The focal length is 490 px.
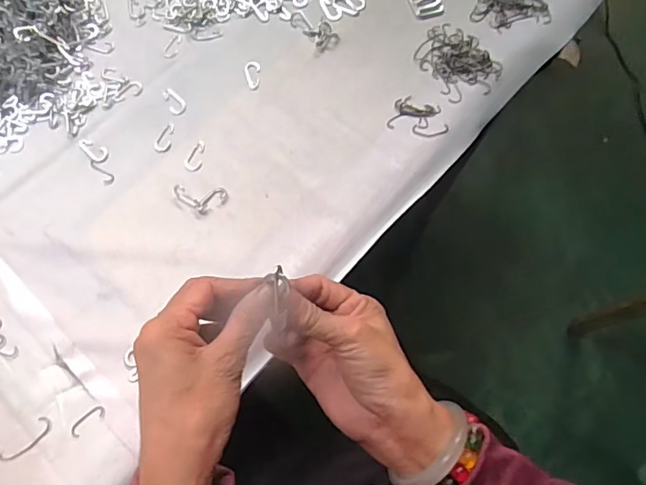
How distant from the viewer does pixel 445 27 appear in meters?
0.612

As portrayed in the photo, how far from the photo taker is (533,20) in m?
0.613

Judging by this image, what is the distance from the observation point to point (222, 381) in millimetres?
256

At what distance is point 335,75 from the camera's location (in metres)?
0.585

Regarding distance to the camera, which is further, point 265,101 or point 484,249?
point 484,249

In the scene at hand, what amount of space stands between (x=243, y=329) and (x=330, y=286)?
0.078m

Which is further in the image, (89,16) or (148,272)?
(89,16)

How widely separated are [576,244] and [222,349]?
4.087 ft

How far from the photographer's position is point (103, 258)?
0.489m

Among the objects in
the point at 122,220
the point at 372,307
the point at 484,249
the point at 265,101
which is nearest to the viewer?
the point at 372,307

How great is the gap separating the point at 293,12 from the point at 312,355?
0.456 m

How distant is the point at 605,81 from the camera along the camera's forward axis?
5.048 feet

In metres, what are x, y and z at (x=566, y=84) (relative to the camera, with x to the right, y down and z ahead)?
(0.773, -0.504, 1.647)

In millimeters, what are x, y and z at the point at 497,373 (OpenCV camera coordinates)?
(423, 323, 1248)

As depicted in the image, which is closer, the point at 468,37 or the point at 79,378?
the point at 79,378

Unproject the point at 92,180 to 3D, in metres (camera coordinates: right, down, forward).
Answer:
(-0.254, -0.067, 0.517)

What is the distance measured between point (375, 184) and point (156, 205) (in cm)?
23.5

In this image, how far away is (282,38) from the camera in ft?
1.968

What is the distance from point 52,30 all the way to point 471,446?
23.93 inches

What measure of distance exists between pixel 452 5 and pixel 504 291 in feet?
2.733

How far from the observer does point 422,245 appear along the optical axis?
1.299 m

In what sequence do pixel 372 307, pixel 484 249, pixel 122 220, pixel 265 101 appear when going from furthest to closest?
pixel 484 249 → pixel 265 101 → pixel 122 220 → pixel 372 307

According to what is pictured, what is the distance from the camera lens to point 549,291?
1290 millimetres
